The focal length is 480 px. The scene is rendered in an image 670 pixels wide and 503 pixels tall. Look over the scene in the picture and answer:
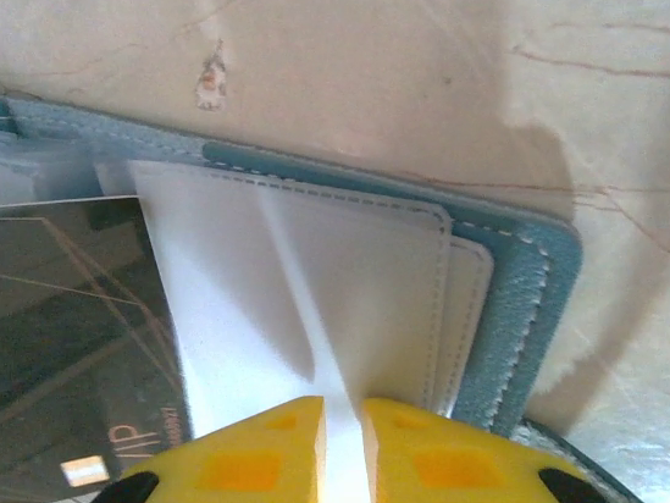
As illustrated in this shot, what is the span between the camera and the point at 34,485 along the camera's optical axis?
112 millimetres

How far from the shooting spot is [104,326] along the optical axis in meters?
0.093

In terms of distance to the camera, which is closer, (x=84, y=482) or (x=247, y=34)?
(x=247, y=34)

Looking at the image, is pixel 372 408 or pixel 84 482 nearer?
pixel 372 408

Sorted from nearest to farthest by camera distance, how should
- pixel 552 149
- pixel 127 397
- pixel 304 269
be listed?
pixel 552 149, pixel 304 269, pixel 127 397

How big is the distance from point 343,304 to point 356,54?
3.9 cm

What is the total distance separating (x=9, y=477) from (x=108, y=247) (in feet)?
0.213

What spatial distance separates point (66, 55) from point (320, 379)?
0.073 metres

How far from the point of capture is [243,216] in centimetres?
7.8

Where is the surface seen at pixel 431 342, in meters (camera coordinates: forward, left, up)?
(0.077, -0.015, -0.014)

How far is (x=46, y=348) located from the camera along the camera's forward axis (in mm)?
92

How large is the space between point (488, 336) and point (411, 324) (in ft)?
0.039

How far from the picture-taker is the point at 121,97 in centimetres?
8.1

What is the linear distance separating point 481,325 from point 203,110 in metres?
0.055

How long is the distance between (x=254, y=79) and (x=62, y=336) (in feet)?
0.203

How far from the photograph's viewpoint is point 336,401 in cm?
9.3

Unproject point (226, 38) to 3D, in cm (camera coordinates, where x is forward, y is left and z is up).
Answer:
(6.8, 1.6, 3.1)

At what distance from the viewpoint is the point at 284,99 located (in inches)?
2.74

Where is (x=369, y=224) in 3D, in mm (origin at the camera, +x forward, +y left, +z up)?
(71, -5, 4)

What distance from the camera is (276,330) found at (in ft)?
0.290

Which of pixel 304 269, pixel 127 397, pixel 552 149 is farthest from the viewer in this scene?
pixel 127 397

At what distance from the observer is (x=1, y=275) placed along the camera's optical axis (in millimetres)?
82
